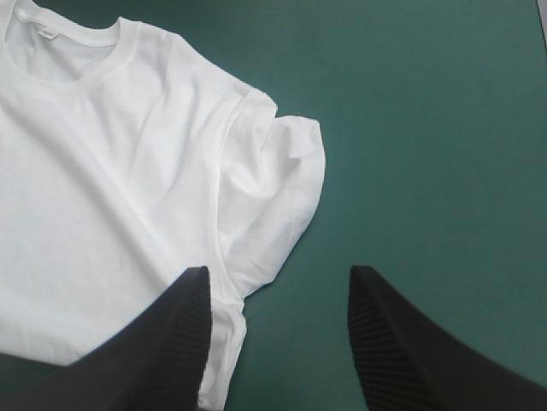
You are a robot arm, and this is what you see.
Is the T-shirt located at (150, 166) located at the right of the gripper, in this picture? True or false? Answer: False.
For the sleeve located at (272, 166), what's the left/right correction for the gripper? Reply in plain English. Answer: 0.1 in to the left, roughly.
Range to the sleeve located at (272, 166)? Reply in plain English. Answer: Close to 16.8 in.
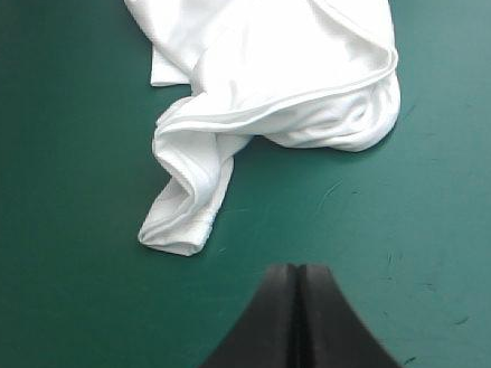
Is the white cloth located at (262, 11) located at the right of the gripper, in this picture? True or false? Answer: False.
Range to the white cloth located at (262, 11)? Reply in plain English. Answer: Close to 17.7 in.
